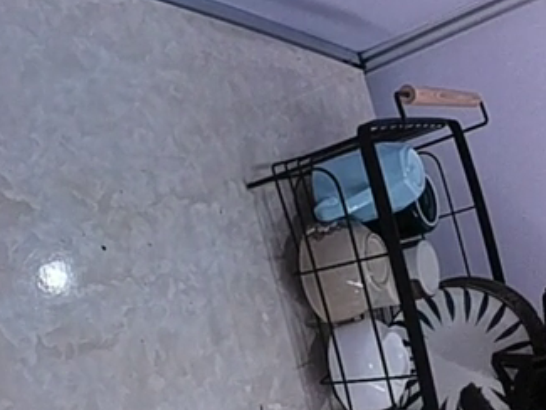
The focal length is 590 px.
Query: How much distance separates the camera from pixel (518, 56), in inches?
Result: ~34.4 inches
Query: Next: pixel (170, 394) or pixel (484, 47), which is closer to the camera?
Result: pixel (170, 394)
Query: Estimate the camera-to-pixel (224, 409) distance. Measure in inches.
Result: ~20.1 inches
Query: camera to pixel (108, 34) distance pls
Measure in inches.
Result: ~20.1 inches
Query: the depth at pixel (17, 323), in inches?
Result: ~14.6 inches
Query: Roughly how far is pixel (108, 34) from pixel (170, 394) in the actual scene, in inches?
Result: ~12.7 inches
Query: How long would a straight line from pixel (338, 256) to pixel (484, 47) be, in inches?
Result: ~20.3 inches
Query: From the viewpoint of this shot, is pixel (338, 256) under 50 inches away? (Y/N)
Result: Y
